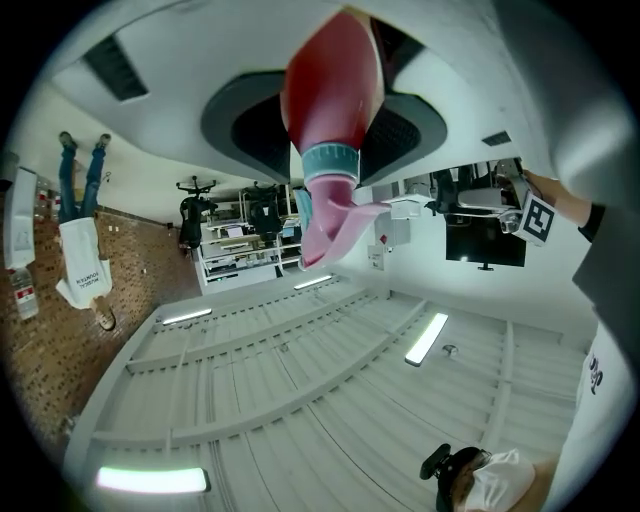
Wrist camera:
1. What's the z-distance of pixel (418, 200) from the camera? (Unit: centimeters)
Roughly 195 centimetres
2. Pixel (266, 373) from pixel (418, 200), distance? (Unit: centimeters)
Roughly 330 centimetres
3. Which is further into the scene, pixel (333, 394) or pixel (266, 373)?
Pixel (266, 373)
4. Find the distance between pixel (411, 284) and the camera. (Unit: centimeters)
Roughly 300 centimetres
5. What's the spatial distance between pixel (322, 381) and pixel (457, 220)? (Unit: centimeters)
Roughly 233 centimetres
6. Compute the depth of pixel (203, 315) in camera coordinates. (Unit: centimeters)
Roughly 256 centimetres
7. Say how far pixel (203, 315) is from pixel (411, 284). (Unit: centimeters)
Roughly 449 centimetres
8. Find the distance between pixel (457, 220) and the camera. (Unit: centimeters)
Roughly 132 centimetres
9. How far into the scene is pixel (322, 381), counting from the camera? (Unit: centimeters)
Roughly 142 centimetres
